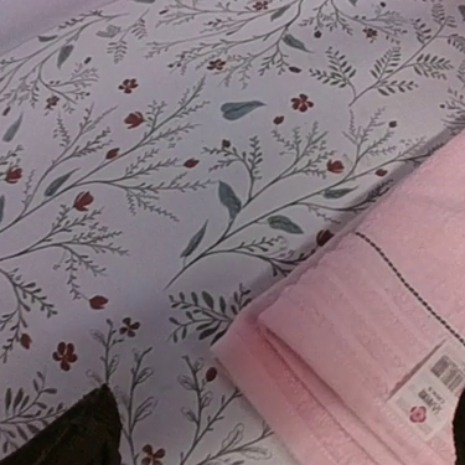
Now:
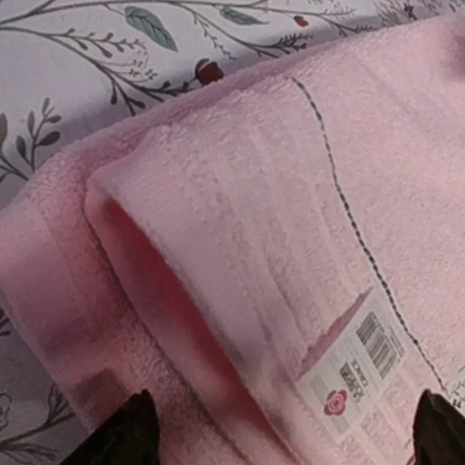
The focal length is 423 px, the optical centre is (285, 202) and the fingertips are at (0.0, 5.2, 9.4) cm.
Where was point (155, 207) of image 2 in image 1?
[285, 326]
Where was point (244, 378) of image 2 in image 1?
[348, 401]
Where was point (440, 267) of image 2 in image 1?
out of view
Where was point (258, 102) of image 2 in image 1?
[334, 256]
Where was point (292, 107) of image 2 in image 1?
[356, 251]
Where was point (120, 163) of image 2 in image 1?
[269, 309]
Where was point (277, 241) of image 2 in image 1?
[361, 326]
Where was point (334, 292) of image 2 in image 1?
[411, 347]
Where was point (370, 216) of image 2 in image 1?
[437, 294]
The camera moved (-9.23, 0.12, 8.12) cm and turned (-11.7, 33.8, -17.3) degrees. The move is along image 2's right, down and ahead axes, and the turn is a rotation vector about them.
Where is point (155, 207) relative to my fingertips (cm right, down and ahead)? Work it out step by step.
In image 1: (285, 326)
Lens distortion: small
With the camera's turn undone = (285, 326) rotated by (11.7, -33.8, 17.3) degrees = (-22, 202)
Shift in x = -22 - 155 = -177 px
Pixels from centre = -22 - 285 = -307 px
Depth = (focal length * move right - pixels from centre * move ahead) / shift = (423 * (-9.23) - (-307) * 8.12) / (-177) = (-3904.29 - (-2492.84)) / (-177) = -1411.45 / (-177) = 8.0 cm
Right of the camera = (x - centre x) * depth / focal length = (155 - 285) * 8.0 / 423 = -2.5 cm
Down from the camera = (y - centre y) * depth / focal length = (207 - 202) * 8.0 / 423 = 0.1 cm
Offset = (right, down, depth) - fingertips = (-2.5, 0.1, 8.0) - (0.0, 5.2, 9.4) = (-2.5, -5.1, -1.4) cm
Between the fingers? no
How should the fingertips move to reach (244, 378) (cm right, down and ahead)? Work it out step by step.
In image 1: (348, 401)
Lens distortion: large, but it mostly cancels out here
With the camera's turn undone = (348, 401) rotated by (11.7, -33.8, 17.3) degrees = (37, 291)
Shift in x = 37 - 244 = -207 px
Pixels from centre = 37 - 285 = -248 px
Depth = (focal length * move right - pixels from centre * move ahead) / shift = (423 * (-9.23) - (-248) * 8.12) / (-207) = (-3904.29 - (-2013.76)) / (-207) = -1890.53 / (-207) = 9.1 cm
Right of the camera ~ -0.9 cm
Down from the camera ~ 4.0 cm
Offset = (right, down, depth) - fingertips = (-0.9, 4.0, 9.1) - (0.0, 5.2, 9.4) = (-0.9, -1.2, -0.3) cm
Between the fingers? maybe
